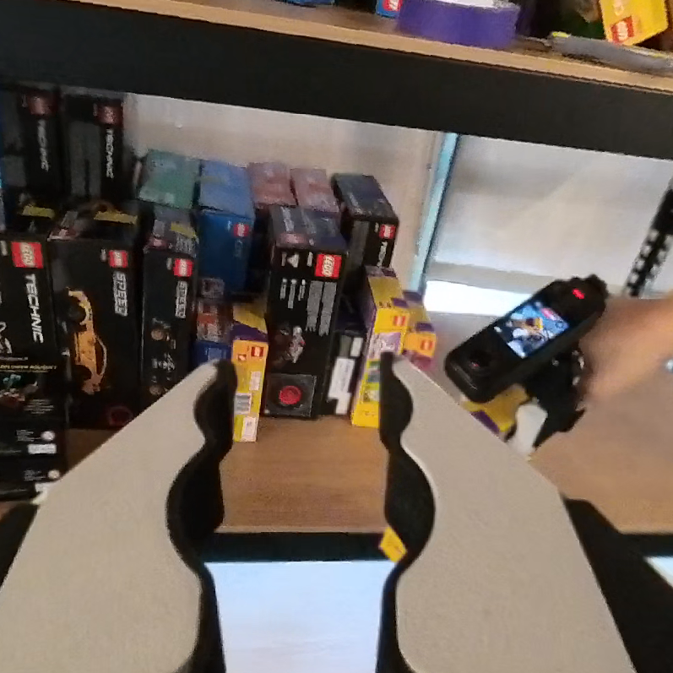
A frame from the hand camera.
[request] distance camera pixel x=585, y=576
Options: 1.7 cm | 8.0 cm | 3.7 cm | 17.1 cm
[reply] 8.0 cm
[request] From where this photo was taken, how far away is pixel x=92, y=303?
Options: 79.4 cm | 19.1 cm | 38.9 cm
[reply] 79.4 cm
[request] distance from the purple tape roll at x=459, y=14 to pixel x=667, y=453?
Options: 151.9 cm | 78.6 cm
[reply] 78.6 cm
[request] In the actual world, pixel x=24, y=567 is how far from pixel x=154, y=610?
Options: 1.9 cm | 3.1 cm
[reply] 1.9 cm
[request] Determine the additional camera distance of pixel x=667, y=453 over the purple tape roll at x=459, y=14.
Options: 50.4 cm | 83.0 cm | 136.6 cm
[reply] 50.4 cm
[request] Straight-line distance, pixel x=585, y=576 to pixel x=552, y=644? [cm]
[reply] 1.2 cm
